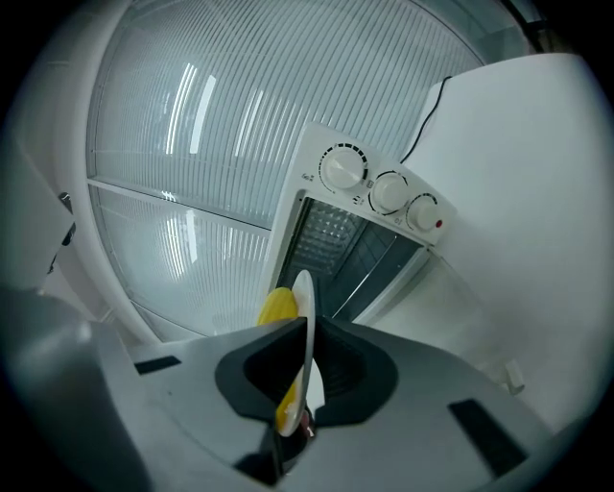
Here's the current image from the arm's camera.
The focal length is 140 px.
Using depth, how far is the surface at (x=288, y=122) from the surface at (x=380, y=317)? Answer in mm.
approximately 551 mm
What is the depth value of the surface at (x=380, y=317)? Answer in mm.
approximately 296 mm
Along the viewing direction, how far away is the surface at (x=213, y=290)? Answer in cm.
approximately 64.2 cm
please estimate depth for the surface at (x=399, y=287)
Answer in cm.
approximately 24.7 cm
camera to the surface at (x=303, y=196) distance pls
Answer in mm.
approximately 160 mm
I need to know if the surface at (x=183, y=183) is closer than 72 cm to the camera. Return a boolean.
true
